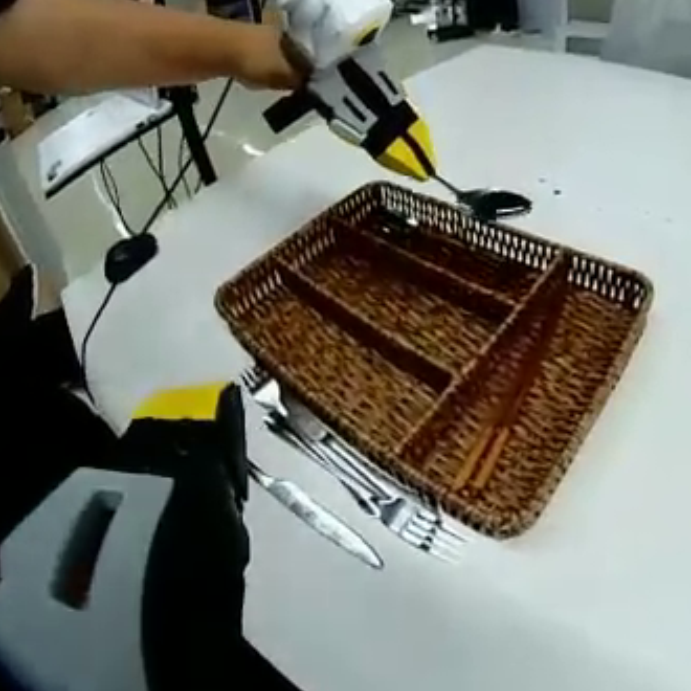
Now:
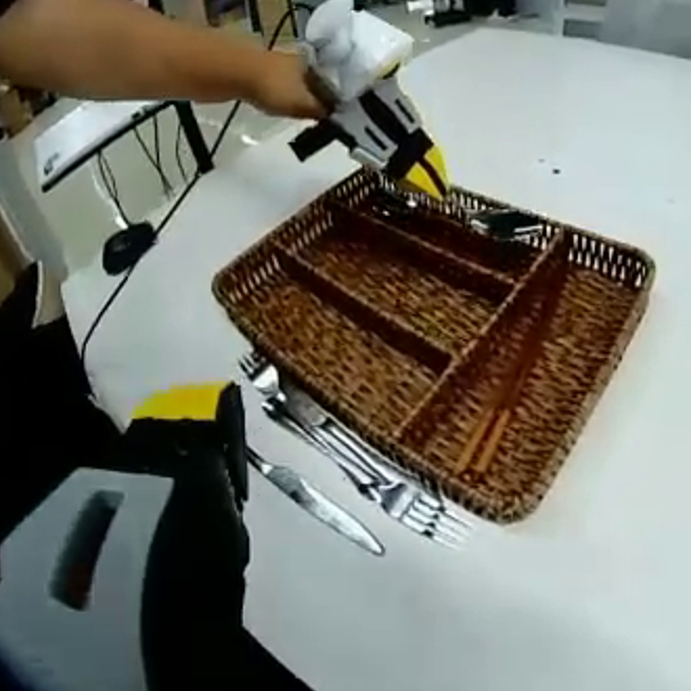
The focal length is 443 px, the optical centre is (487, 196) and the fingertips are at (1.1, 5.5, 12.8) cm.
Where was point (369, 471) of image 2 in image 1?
[368, 485]
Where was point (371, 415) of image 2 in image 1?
[372, 431]
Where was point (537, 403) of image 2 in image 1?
[534, 421]
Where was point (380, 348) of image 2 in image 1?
[380, 365]
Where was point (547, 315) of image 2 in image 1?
[546, 335]
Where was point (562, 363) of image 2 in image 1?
[559, 382]
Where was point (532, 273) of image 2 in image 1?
[532, 293]
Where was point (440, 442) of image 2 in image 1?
[439, 458]
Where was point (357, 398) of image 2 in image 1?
[357, 414]
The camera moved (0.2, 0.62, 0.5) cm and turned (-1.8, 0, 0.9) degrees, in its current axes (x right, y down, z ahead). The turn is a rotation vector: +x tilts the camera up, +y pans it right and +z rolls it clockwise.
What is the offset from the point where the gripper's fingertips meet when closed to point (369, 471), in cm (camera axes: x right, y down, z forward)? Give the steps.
In image 1: (368, 485)
Lens distortion: too large to triangulate
Estimated depth ≈ 27.7 cm
Right of the camera ≈ -8.9 cm
Down from the camera ≈ 20.6 cm
From the fingertips = (right, down, depth) - fingertips = (-8.9, 20.6, 27.7) - (1.1, 5.5, 12.8) = (-10.0, 15.1, 14.9) cm
Would closing now pinch that exact spot? no
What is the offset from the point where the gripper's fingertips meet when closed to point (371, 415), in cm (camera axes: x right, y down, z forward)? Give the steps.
In image 1: (372, 431)
Lens distortion: too large to triangulate
Estimated depth ≈ 31.0 cm
Right of the camera ≈ -9.1 cm
Down from the camera ≈ 17.3 cm
From the fingertips = (right, down, depth) - fingertips = (-9.1, 17.3, 31.0) - (1.1, 5.5, 12.8) = (-10.2, 11.8, 18.2) cm
Would closing now pinch that exact spot? no
